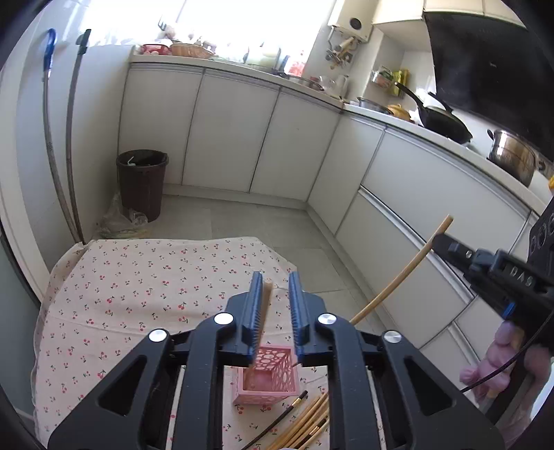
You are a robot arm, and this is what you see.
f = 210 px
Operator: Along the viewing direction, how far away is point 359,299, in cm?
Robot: around 91.2 cm
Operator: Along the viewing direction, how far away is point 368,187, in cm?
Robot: around 92.6 cm
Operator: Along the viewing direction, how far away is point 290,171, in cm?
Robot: around 126.7 cm
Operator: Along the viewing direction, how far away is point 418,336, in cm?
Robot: around 58.9 cm
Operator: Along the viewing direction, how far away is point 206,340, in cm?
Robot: around 6.6 cm
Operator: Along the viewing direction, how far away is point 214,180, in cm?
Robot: around 115.9 cm
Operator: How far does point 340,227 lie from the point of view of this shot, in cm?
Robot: around 110.3 cm
